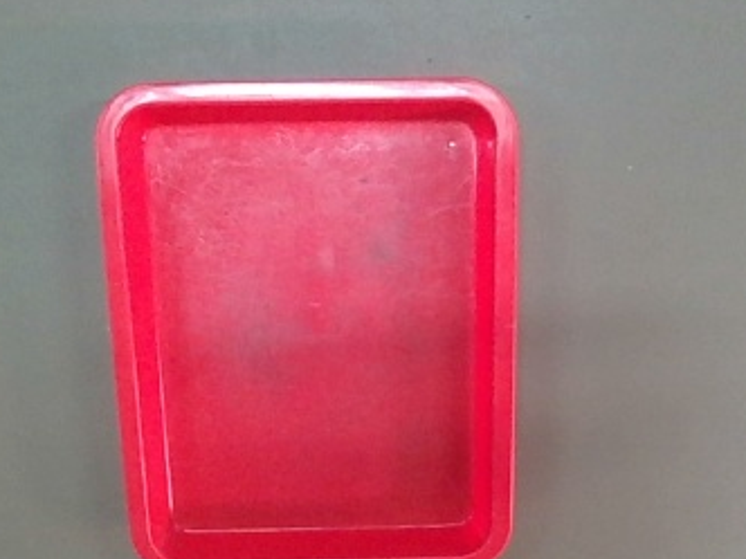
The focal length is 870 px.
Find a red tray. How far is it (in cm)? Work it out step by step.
Location: (311, 257)
Endpoints: (112, 333), (514, 325)
Span in pixels = sqrt((514 - 112)^2 + (333 - 325)^2) = 402 px
Actual span: about 26.5 cm
Distance from the camera = focal length * actual span / span in pixels = 870 * 26.5 / 402 = 57.4 cm
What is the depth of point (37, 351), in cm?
60.1
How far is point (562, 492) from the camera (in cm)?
63.3
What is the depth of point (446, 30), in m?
0.558
